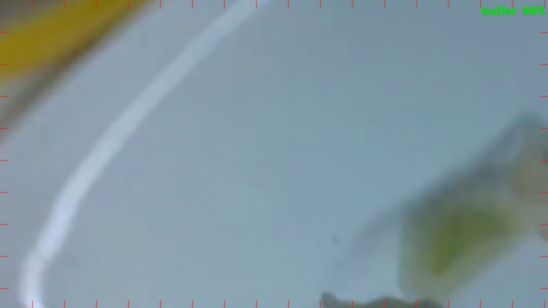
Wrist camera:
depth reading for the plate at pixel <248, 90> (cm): 26.6
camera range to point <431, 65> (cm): 27.2
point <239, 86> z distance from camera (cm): 26.5
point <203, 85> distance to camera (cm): 26.3
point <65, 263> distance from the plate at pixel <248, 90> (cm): 6.7
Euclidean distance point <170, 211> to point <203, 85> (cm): 3.6
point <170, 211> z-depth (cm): 26.5
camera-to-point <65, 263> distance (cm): 26.0
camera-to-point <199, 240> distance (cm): 26.7
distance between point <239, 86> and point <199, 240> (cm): 4.4
